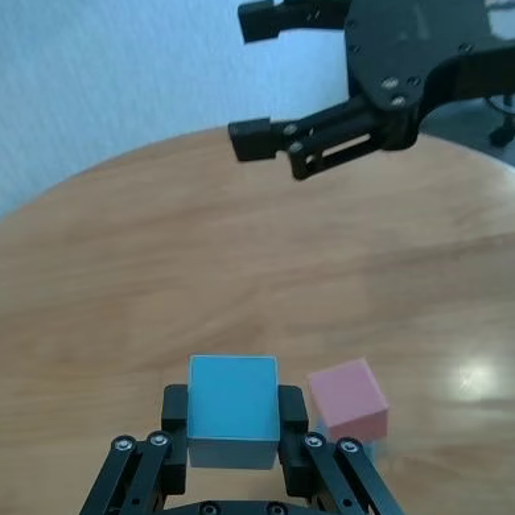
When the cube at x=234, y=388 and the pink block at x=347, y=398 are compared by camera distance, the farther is the pink block.
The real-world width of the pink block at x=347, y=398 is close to 3cm.
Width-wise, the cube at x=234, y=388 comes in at 3cm.
